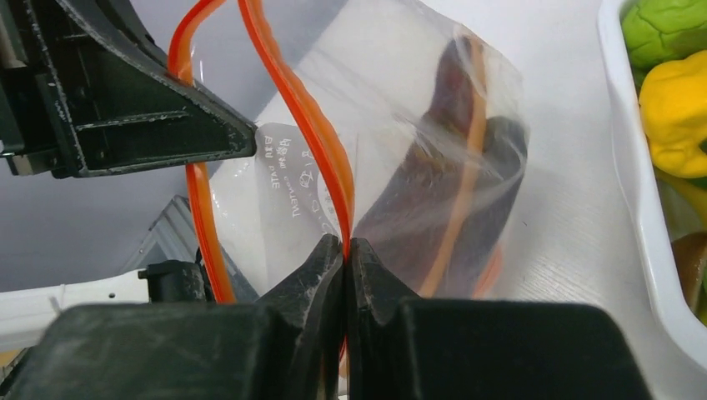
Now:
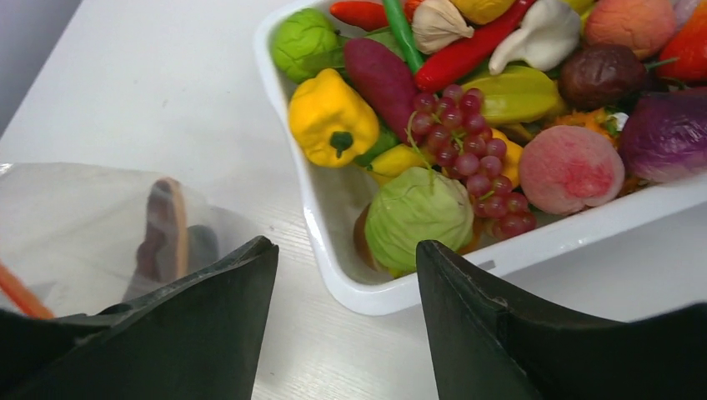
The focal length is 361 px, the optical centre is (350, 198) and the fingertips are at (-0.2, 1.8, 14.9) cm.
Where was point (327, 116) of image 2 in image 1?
out of view
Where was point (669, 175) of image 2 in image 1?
out of view
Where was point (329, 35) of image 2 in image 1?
out of view
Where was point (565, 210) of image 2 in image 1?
out of view
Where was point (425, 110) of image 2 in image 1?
out of view
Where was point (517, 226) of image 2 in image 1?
out of view
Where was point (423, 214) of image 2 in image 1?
out of view
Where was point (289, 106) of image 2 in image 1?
[642, 90]
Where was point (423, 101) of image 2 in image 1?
out of view
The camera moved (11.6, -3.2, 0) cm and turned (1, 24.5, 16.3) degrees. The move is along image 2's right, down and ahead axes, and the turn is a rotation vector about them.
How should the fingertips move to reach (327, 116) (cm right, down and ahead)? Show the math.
In image 1: out of view, so can't triangulate
Estimated depth: about 29.8 cm
Right of the camera = (x - centre x) * depth / focal length = (327 - 350) * 29.8 / 361 = -1.9 cm
Down from the camera = (y - centre y) * depth / focal length = (116 - 198) * 29.8 / 361 = -6.8 cm
From the fingertips = (right, down, depth) - fingertips = (-1.9, -6.8, 29.8) - (-0.2, 1.8, 14.9) = (-1.7, -8.6, 14.9) cm
If I closed now, would that point be between the fingertips? no
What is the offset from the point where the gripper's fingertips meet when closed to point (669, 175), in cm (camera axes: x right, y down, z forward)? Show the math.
In image 1: out of view, so can't triangulate
Estimated depth: about 24.6 cm
Right of the camera: about 22.1 cm
Down from the camera: about -1.6 cm
From the fingertips = (right, down, depth) - fingertips = (22.1, -1.6, 24.6) - (-0.2, 1.8, 14.9) = (22.3, -3.4, 9.7) cm
If I closed now, would that point be between the fingertips? no
